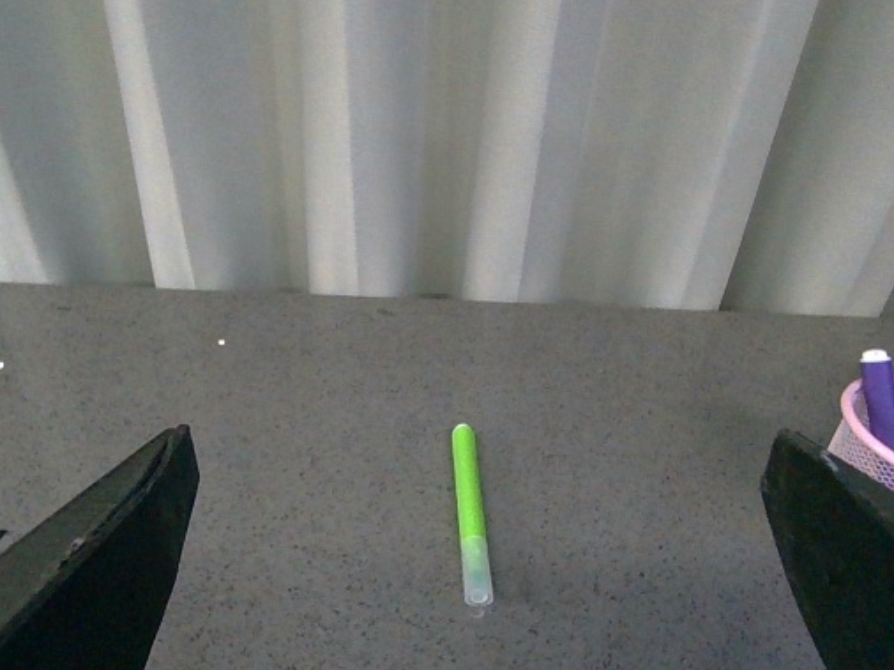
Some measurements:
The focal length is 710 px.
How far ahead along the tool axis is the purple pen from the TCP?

0.246 m

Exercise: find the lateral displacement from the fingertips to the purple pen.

0.260 m right

